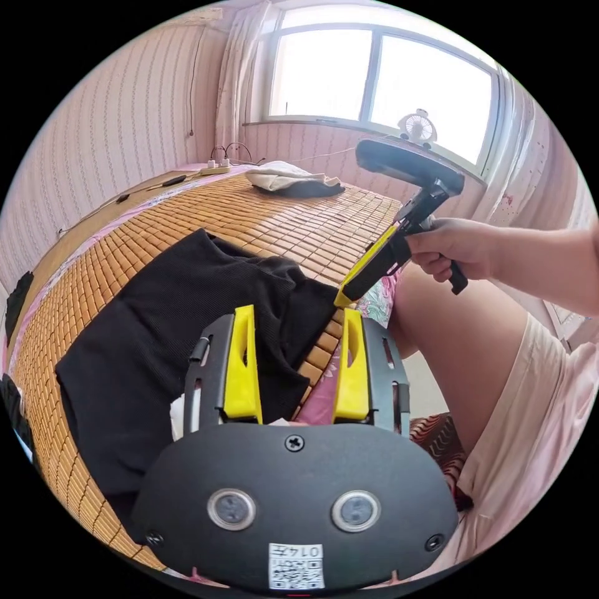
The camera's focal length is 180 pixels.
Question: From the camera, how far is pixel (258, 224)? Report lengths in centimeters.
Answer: About 39.5cm

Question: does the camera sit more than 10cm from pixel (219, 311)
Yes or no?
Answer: Yes

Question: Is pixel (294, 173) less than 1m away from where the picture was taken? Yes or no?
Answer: Yes

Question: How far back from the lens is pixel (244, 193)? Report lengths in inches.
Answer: About 21.7in

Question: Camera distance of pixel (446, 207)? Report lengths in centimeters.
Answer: About 95.6cm

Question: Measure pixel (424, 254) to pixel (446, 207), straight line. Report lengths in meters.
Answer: About 1.447m

